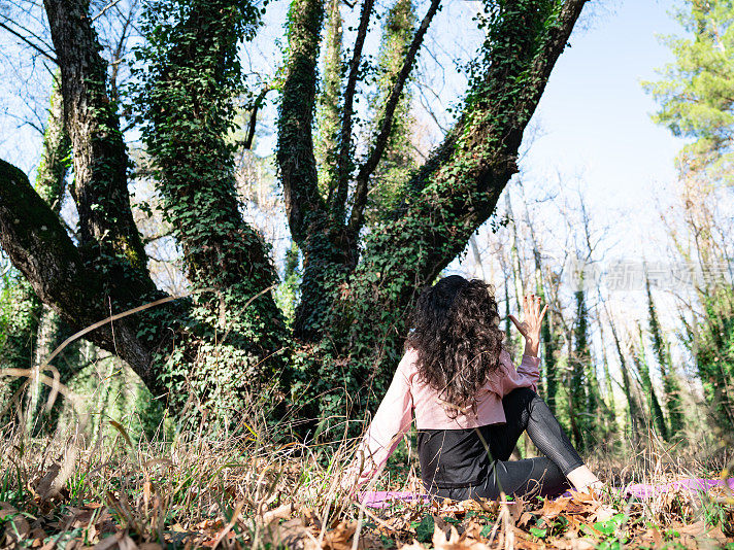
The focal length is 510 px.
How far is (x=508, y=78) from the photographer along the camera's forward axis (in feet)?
22.9

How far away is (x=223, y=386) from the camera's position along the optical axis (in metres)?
5.83

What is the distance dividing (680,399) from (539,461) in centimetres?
1793

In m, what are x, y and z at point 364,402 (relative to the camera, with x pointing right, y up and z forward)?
(-0.03, -1.54, 6.17)

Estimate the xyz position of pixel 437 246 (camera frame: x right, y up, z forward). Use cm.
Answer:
(93, 37, 665)

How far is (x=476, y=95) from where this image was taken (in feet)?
23.4

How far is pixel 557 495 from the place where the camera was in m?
2.67

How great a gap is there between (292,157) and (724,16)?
17.0 metres

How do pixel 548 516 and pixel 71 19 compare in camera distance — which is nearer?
pixel 548 516

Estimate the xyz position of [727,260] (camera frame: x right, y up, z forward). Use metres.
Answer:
(11.36, 0.47, 15.62)

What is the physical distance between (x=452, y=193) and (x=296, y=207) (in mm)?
2898

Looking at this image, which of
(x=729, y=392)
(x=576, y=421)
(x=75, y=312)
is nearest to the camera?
(x=75, y=312)

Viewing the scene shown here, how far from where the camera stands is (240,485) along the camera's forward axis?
2.19 meters

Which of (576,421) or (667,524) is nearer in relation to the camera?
(667,524)

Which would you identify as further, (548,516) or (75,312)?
(75,312)

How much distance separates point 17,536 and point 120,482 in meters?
0.81

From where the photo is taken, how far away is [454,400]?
2.77 m

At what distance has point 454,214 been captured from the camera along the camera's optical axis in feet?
22.2

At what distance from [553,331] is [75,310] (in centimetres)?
1593

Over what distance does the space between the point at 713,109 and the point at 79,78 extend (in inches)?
695

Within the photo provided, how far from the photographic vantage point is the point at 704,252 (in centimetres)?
1694

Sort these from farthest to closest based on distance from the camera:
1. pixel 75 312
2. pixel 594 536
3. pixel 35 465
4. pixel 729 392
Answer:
pixel 729 392
pixel 75 312
pixel 35 465
pixel 594 536

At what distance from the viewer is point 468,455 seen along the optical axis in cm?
280
